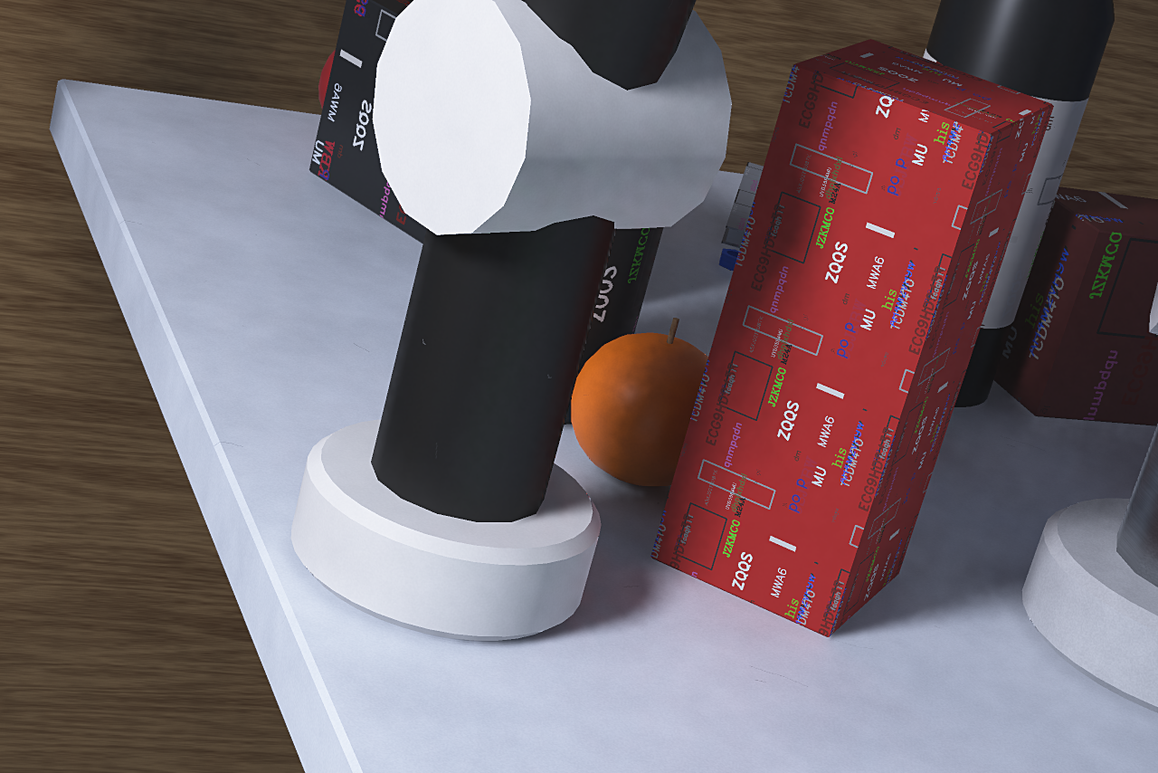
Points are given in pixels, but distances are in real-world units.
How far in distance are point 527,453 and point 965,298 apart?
6.78 inches

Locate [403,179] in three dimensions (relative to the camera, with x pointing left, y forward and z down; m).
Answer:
(0.056, 0.797, -0.066)

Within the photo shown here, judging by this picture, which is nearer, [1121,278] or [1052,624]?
[1052,624]

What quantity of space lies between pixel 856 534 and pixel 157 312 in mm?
316

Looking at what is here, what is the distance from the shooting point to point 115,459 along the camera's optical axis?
1.74m

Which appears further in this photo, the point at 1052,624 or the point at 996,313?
the point at 996,313

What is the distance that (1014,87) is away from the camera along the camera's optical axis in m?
1.09

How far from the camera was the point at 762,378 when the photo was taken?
88.1 centimetres

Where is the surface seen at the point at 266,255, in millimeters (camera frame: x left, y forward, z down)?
(139, 1109, -58)

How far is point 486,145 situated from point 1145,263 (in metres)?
0.48

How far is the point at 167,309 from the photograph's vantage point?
40.30 inches

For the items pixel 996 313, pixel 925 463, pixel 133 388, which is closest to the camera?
pixel 925 463

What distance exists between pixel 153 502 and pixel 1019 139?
102.5cm

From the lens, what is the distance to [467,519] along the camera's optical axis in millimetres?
827

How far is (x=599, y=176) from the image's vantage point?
777 millimetres

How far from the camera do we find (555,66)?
2.484ft

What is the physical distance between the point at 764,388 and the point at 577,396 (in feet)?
0.35

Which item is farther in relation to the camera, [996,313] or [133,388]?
[133,388]

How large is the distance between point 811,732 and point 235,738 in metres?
1.11

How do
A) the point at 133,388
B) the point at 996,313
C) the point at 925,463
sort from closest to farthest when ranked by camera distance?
the point at 925,463, the point at 996,313, the point at 133,388

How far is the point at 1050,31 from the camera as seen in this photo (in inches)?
42.52

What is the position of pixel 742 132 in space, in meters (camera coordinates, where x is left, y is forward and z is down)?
(-0.117, 1.788, -0.182)

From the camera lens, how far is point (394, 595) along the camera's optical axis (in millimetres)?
815
